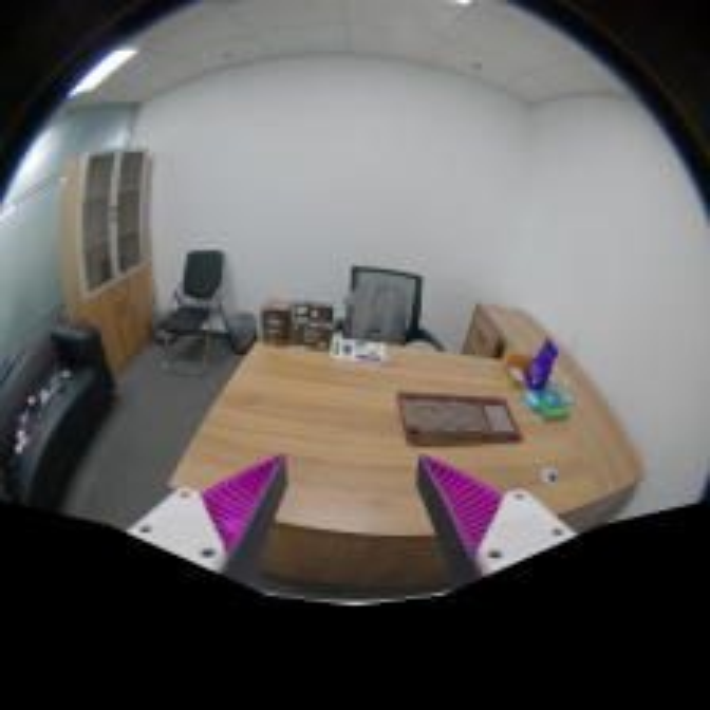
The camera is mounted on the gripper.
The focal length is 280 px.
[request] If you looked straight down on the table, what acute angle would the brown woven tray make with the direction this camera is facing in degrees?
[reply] 86
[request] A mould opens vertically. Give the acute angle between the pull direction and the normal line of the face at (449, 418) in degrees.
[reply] 1
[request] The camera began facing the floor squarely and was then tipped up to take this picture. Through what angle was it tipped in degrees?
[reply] 58
